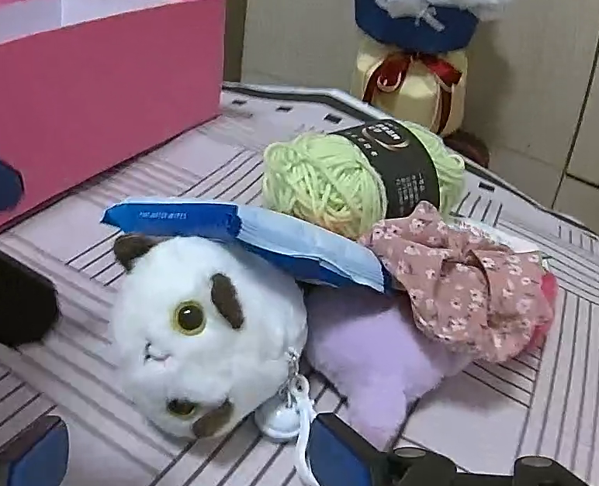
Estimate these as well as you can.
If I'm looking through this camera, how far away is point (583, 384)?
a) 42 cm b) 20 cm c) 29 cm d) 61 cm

c

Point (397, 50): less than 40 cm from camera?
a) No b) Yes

a

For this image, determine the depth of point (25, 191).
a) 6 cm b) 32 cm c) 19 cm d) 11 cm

b

